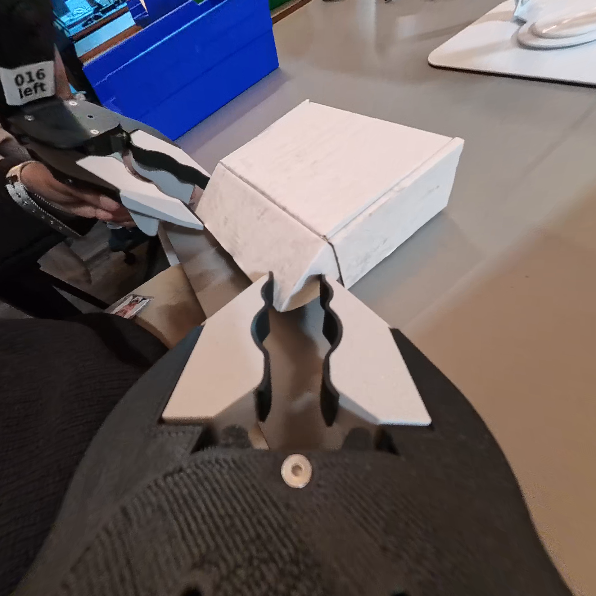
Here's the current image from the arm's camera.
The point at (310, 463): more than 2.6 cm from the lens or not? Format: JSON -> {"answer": true}
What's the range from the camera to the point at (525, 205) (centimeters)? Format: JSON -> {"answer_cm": 17.7}
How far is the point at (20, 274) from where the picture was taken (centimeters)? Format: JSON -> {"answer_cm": 34.3}
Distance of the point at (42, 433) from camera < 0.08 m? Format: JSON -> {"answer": false}
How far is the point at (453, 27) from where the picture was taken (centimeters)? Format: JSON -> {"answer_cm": 34.3}
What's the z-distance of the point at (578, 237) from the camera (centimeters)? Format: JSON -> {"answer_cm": 15.6}
